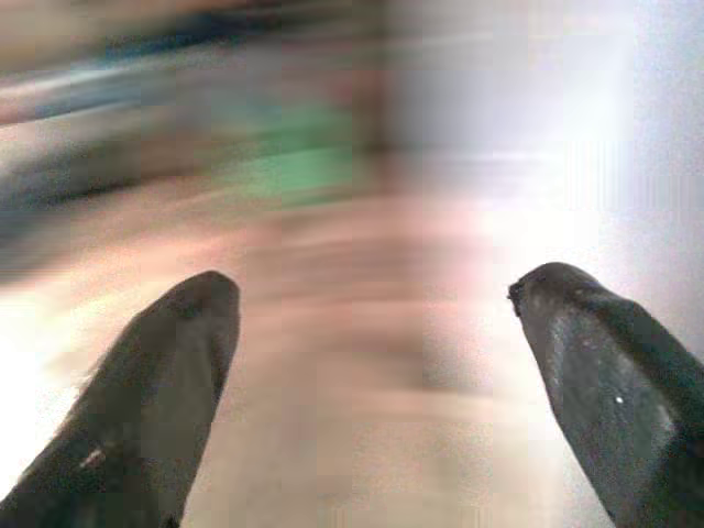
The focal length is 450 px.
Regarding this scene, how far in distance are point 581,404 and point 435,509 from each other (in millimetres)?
948

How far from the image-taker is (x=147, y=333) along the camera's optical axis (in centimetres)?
7.1

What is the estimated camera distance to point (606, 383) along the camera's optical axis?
69mm

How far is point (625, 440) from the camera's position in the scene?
0.065 meters

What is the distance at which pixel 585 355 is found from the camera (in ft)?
0.244

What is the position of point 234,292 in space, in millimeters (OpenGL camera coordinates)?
(-28, -8, -103)

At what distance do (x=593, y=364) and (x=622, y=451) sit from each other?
13 millimetres

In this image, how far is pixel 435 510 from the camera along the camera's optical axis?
2.911 ft

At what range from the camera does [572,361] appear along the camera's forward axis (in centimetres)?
7.9

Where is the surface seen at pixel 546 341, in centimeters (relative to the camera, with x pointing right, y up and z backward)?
(3.9, -1.7, -9.0)

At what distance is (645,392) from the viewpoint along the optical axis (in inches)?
2.38

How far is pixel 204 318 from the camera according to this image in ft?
0.267

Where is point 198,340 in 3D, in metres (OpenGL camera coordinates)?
(-0.027, -0.014, -0.076)

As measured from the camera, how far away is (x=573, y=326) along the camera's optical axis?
0.079m
